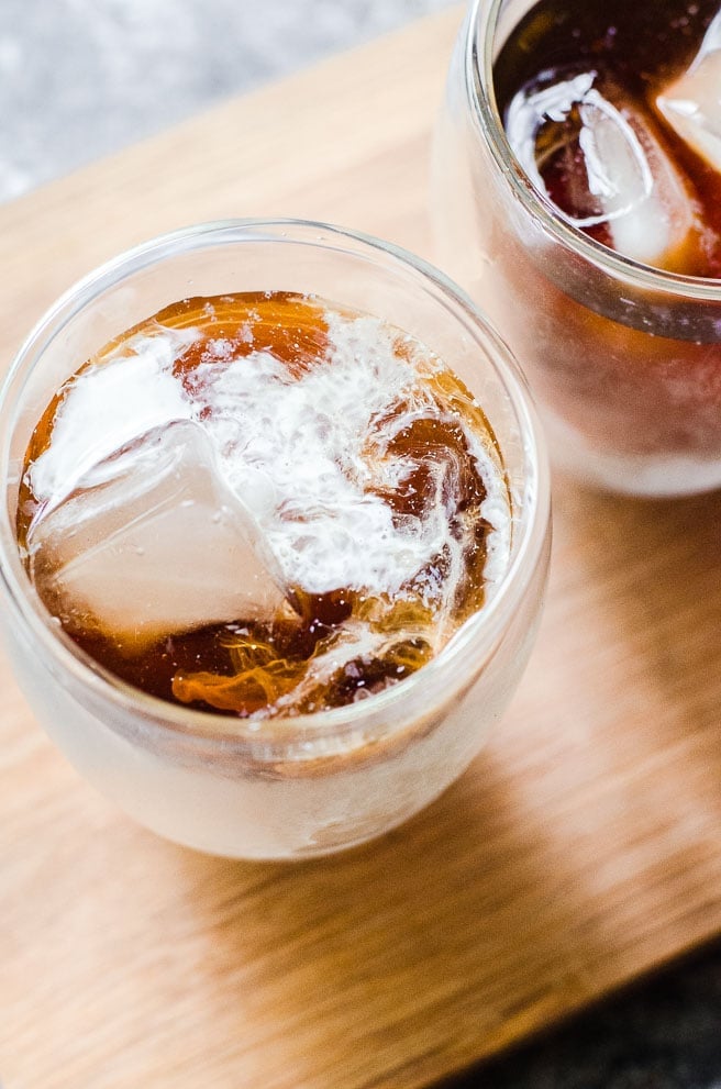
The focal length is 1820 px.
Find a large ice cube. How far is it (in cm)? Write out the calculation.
Location: (153, 544)
Opposite edges: (30, 553), (258, 537)
Size in pixels = √((258 − 30)² + (553 − 537)²) = 229 px
Physical size ≈ 3.4 cm
Distance = focal length × physical size / size in pixels = 1820 × 3.4 / 229 = 27.0 cm
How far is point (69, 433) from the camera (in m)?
0.287
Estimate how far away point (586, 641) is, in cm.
33.4
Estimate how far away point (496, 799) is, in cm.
32.4
